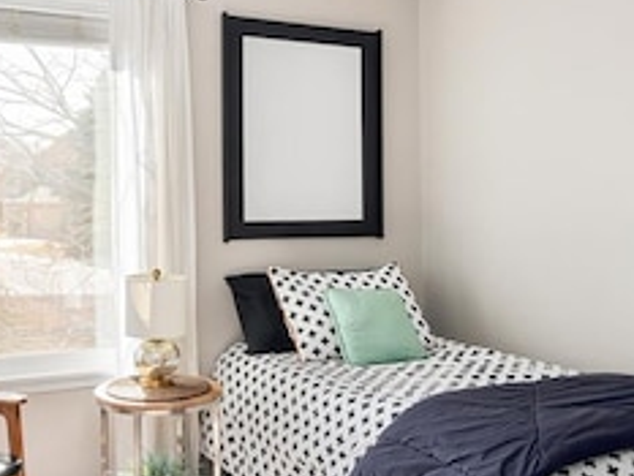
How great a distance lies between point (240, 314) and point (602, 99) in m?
1.72

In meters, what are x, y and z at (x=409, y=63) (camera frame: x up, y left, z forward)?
(0.88, -0.46, 4.47)

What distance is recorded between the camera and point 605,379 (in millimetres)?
2975

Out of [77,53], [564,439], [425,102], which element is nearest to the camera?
[564,439]

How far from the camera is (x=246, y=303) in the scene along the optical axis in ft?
12.4

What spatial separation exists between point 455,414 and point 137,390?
1.21 m

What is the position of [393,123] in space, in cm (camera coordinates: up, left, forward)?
(57, -37, 440)

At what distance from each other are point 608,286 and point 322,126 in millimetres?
1502

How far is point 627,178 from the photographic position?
134 inches

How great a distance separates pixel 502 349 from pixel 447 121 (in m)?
1.15

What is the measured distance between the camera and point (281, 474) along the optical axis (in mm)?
3236

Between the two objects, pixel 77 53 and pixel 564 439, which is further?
pixel 77 53

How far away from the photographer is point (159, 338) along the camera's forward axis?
3132mm

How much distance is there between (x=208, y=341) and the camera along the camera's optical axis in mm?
3816

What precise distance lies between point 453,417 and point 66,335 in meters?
1.75

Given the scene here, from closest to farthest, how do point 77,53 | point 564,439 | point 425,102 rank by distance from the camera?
point 564,439 < point 77,53 < point 425,102

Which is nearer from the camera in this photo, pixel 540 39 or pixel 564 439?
pixel 564 439

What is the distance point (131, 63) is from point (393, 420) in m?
1.83

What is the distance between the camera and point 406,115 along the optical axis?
14.6 ft

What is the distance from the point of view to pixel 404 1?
445cm

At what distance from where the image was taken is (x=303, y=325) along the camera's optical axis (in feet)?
11.9

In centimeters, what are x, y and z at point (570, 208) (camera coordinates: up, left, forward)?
(12, -104, 366)

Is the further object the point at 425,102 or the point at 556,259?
the point at 425,102
